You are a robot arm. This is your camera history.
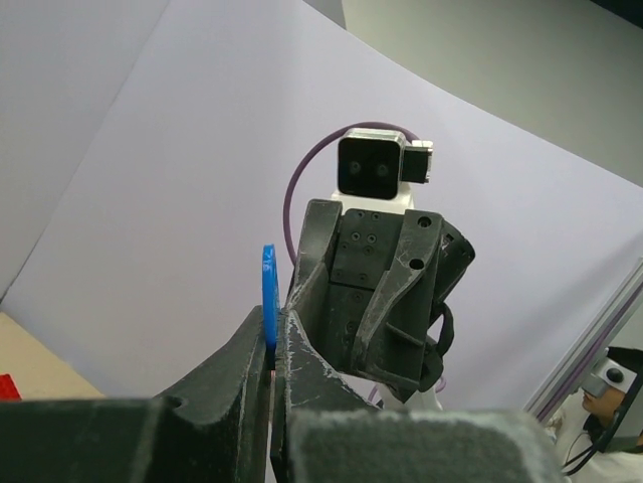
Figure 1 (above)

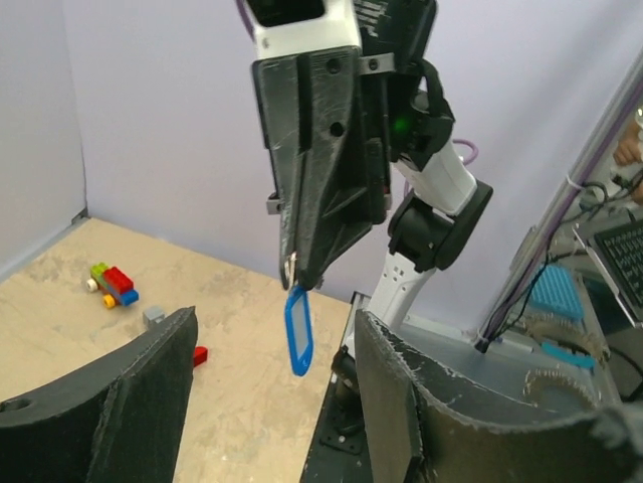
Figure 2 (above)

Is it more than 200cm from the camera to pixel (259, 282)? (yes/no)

No.

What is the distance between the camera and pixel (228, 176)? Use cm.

96.2cm.

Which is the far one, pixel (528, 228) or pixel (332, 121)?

Pixel (528, 228).

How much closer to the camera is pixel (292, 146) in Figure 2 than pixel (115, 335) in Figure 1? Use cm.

69.8cm.

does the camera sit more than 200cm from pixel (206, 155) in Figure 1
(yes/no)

No.

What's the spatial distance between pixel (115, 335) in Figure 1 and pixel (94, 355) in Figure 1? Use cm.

7.1cm.

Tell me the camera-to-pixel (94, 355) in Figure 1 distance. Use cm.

92.9cm.

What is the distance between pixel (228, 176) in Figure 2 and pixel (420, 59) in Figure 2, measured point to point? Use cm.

70.0cm.

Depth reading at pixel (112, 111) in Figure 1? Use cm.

91.4cm.

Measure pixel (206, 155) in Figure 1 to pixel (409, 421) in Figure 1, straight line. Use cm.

90.4cm.

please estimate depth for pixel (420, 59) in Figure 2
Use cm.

32.2cm.

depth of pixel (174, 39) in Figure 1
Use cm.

88.9cm.

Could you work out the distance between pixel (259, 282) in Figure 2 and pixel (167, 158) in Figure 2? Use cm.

36.0cm.

